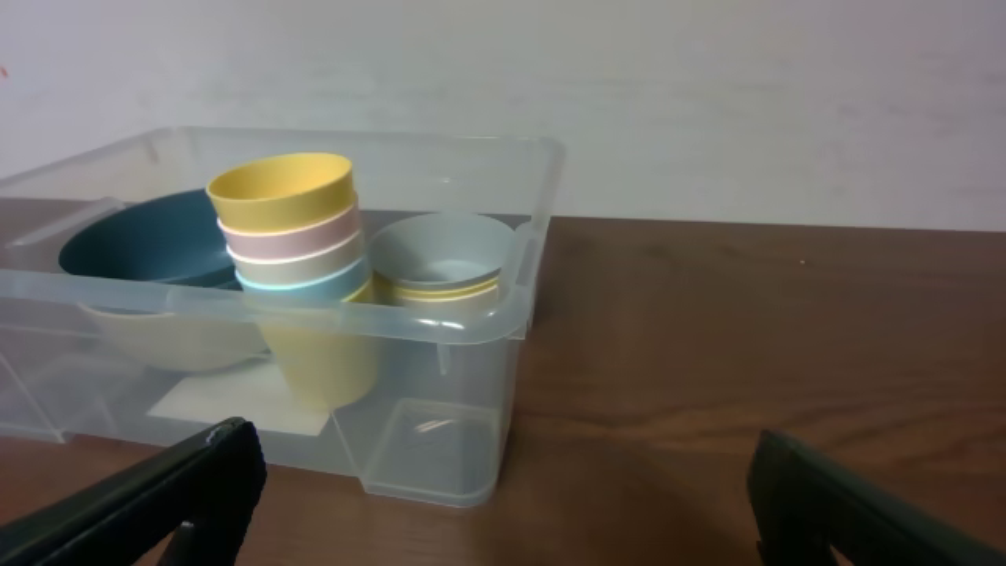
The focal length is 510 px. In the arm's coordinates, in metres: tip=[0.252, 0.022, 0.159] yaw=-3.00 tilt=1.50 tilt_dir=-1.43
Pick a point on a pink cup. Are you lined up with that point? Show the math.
Pink cup: at (294, 242)
Where the gripper would land if lowered vertically: below the picture
Error right in the picture ≈ -0.104 m
Error up in the picture ≈ 0.164 m
Picture right, in the arm's axes = (cos(yaw), sin(yaw)) = (cos(-3.00), sin(-3.00)) = (-0.990, -0.141)
Picture up, in the arm's axes = (-sin(yaw), cos(yaw)) = (0.141, -0.990)
Move = error right × picture right + error up × picture up = -0.104 × (-0.990, -0.141) + 0.164 × (0.141, -0.990) = (0.126, -0.148) m
Target = tip + move = (0.252, 0.022) + (0.126, -0.148) = (0.378, -0.126) m
Distance to move = √(0.126² + (-0.148)²) = 0.194 m
Lined up (within 0.02 m)? 0.194 ≥ 0.02, so no
